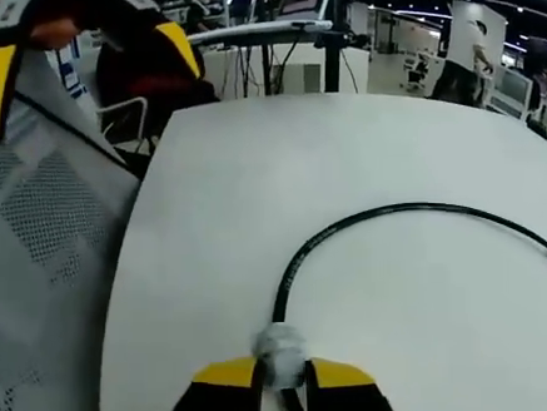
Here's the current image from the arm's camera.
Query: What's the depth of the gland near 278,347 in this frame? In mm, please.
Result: 106
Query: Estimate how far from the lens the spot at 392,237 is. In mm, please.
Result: 179
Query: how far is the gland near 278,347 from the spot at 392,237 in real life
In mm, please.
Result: 121
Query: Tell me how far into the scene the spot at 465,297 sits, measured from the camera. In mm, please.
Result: 132
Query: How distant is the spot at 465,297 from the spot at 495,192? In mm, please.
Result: 180
